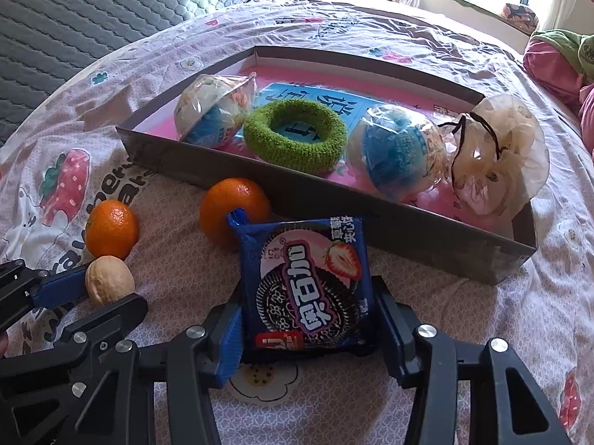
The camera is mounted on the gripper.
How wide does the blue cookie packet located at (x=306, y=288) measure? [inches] approximately 2.0 inches
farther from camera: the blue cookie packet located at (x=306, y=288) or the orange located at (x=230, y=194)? the orange
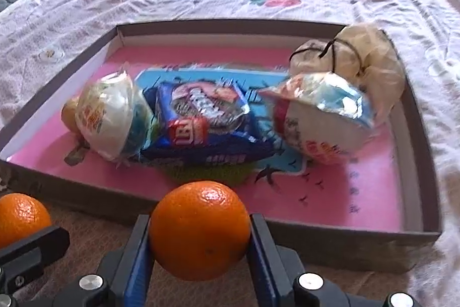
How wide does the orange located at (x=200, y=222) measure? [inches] approximately 1.4 inches
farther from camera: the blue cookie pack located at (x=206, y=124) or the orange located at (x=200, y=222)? the blue cookie pack
